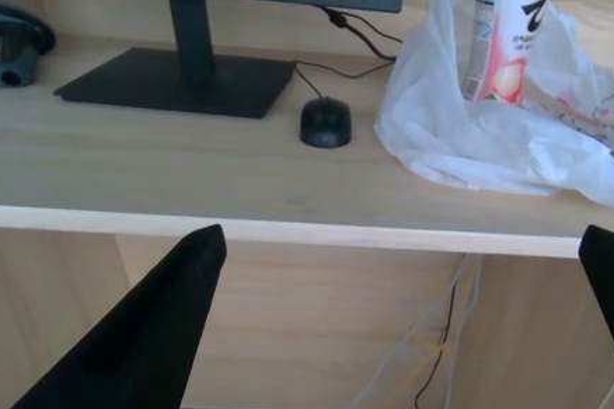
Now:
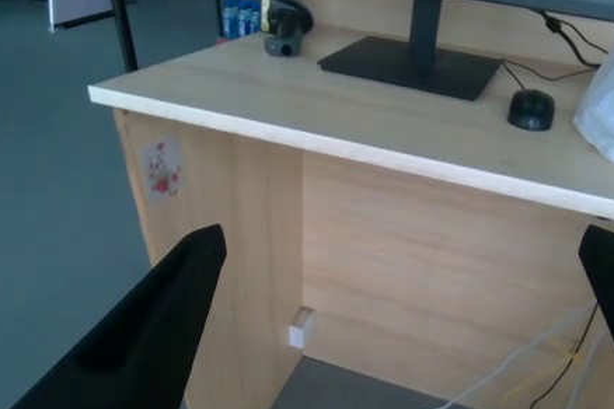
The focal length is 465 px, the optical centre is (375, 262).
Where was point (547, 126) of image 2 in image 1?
[345, 140]
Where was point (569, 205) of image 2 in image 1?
[373, 243]
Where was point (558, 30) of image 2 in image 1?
[345, 24]
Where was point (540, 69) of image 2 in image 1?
[339, 66]
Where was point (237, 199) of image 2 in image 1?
[6, 272]
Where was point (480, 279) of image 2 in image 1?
[337, 289]
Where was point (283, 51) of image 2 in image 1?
[6, 80]
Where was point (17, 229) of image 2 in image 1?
out of view
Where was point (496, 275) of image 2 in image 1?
[353, 281]
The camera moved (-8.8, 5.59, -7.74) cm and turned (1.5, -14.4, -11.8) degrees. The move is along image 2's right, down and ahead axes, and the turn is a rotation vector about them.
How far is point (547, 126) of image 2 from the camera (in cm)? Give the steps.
Match in image 1: (345, 140)
Lens distortion: small
Corrected for the turn = (345, 140) rotated by (-1.5, 14.4, 11.8) degrees = (487, 159)
Shift in x = 487 - 547 = -60 px
Pixels from centre = 487 - 375 = 112 px
Depth = (focal length * move right - pixels from centre * move ahead) / shift = (465 * (-8.8) - 112 * (-7.74)) / (-60) = (-4092 - (-866.88)) / (-60) = -3225.12 / (-60) = 53.8 cm
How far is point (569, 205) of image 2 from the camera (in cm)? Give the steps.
Match in image 1: (373, 243)
Lens distortion: small
Corrected for the turn = (373, 243) rotated by (-1.5, 14.4, 11.8) degrees = (494, 267)
Shift in x = 494 - 569 = -75 px
Pixels from centre = 494 - 375 = 119 px
Depth = (focal length * move right - pixels from centre * move ahead) / shift = (465 * (-8.8) - 119 * (-7.74)) / (-75) = (-4092 - (-921.06)) / (-75) = -3170.94 / (-75) = 42.3 cm
